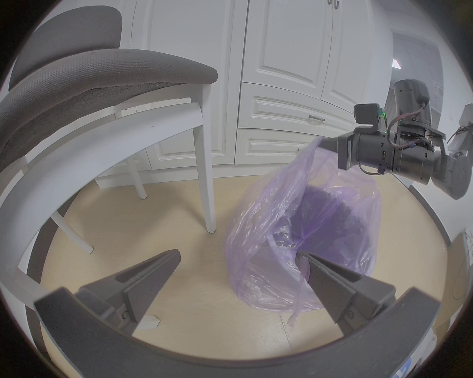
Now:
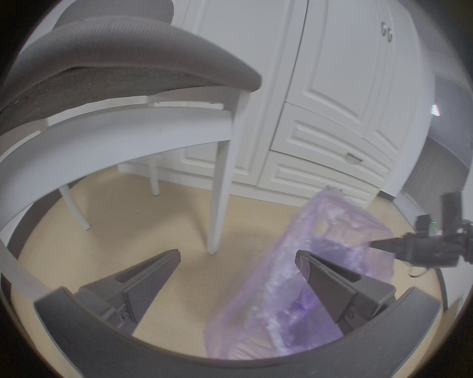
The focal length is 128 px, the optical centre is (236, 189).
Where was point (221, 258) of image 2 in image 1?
[221, 233]
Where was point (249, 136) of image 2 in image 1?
[216, 120]
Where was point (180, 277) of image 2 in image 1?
[191, 261]
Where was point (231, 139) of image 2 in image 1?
[203, 124]
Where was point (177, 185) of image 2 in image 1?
[161, 184]
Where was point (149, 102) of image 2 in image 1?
[116, 111]
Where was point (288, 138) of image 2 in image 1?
[252, 113]
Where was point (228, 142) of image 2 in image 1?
[201, 127]
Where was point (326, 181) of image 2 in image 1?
[295, 144]
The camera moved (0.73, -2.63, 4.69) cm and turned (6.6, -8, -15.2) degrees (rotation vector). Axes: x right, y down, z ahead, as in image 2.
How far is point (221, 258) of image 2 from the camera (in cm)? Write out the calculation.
In image 1: (221, 233)
Lens distortion: too large to triangulate
Depth by eye ≈ 37.1 cm
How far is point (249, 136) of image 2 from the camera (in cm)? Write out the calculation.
In image 1: (216, 120)
Lens distortion: too large to triangulate
Depth by eye ≈ 45.5 cm
